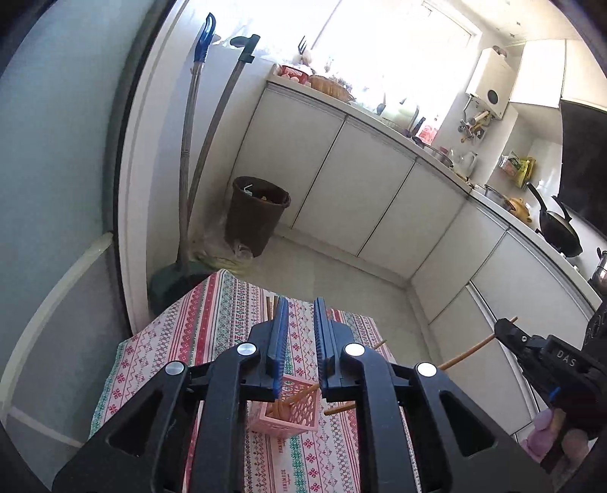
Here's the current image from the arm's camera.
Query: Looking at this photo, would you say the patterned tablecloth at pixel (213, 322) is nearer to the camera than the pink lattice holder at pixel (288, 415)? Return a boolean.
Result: False
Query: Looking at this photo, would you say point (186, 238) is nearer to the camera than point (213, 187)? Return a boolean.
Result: True
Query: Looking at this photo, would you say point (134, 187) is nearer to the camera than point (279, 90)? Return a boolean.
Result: True
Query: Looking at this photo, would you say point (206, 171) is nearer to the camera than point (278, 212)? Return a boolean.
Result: True
